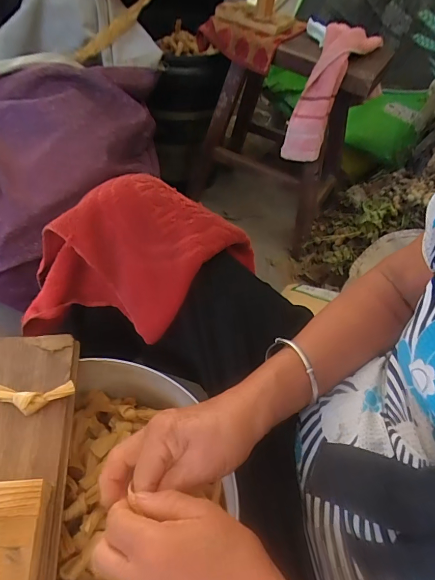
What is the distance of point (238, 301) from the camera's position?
1.714ft

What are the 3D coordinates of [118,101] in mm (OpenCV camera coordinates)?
(-170, -322, 668)

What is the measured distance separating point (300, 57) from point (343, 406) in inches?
30.94

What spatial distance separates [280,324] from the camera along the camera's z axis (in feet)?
1.830

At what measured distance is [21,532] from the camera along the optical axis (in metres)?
0.289

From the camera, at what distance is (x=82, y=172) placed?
23.07 inches

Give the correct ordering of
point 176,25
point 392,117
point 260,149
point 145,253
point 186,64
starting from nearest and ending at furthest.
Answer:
point 145,253 → point 186,64 → point 176,25 → point 392,117 → point 260,149

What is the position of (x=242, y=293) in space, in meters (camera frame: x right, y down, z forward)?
(0.033, 0.005, 0.517)

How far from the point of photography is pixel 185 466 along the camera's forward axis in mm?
280

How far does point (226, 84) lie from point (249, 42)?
0.276ft

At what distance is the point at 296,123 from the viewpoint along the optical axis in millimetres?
763

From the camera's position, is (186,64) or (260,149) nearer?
(186,64)

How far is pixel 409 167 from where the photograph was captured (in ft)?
3.483

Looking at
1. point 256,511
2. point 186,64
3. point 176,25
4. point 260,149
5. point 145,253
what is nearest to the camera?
point 145,253

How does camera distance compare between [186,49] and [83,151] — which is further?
[186,49]

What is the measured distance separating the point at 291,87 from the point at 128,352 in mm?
845

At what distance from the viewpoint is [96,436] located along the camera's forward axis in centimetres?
45.1

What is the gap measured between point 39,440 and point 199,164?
2.776 ft

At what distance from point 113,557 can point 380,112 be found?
1141mm

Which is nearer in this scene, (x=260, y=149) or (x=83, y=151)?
(x=83, y=151)

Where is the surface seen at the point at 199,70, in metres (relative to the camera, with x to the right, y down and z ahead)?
(-0.039, -0.464, 0.835)

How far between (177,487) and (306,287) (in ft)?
1.803

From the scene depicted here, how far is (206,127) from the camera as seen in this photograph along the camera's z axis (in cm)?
99.5
